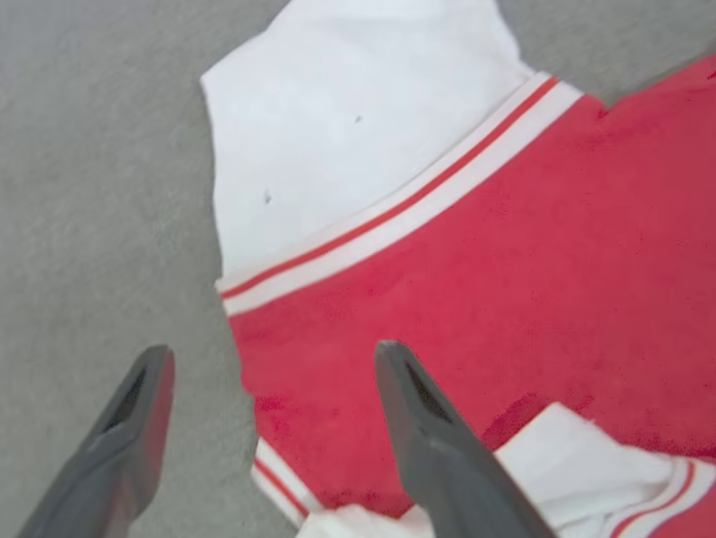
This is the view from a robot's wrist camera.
Along the camera's viewing axis, pixel 274,291 is 23.2 cm out.
The segment joining pixel 125,470 and pixel 403,41 has a length of 24.7 cm.
The camera depth at pixel 69,206 is 23.5 cm.
Of pixel 125,470 and pixel 493,127, the camera is closer to pixel 125,470.
Pixel 403,41 has a depth from the camera of 26.1 cm.
From the lens, pixel 253,253 is about 23.4 cm away.
